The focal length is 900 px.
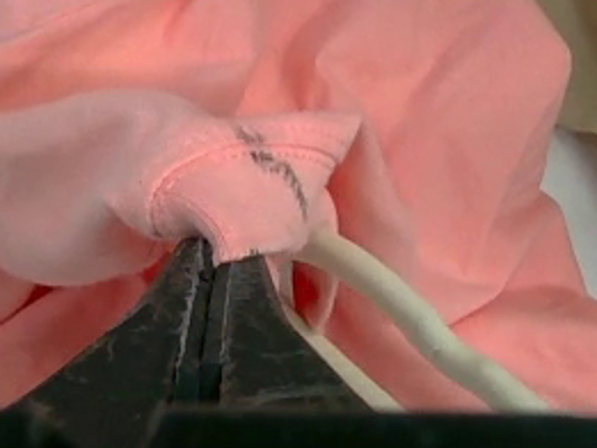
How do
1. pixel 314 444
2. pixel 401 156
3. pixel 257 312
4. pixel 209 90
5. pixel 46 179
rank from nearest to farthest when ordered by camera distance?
1. pixel 314 444
2. pixel 257 312
3. pixel 46 179
4. pixel 209 90
5. pixel 401 156

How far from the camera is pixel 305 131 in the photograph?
0.532ft

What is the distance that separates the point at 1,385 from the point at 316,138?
0.507ft

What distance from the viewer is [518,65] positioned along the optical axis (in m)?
0.298

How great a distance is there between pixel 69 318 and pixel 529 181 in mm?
158

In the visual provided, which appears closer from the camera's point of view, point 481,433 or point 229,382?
point 481,433

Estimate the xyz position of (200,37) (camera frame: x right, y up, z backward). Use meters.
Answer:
(-0.028, 0.054, -0.254)

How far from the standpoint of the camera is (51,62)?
0.227m

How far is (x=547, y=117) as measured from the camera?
0.302 metres

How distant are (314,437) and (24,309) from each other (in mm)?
256

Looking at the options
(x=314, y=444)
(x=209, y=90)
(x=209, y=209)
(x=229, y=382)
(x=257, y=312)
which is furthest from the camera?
(x=209, y=90)

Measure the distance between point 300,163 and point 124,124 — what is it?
1.47 inches

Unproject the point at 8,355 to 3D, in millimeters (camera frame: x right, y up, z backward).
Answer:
(-87, -39, -269)

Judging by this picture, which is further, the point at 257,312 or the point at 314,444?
the point at 257,312

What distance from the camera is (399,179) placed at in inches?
11.37

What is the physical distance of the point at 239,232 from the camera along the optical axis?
140 mm

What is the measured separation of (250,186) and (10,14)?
0.373ft

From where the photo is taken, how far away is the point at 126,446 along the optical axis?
70 millimetres

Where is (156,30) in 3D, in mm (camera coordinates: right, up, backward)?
(-40, 55, -249)

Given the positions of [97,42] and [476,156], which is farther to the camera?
[476,156]

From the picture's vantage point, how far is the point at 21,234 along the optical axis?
0.189 meters

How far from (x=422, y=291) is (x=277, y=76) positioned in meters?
0.081

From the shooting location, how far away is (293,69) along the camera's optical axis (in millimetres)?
281
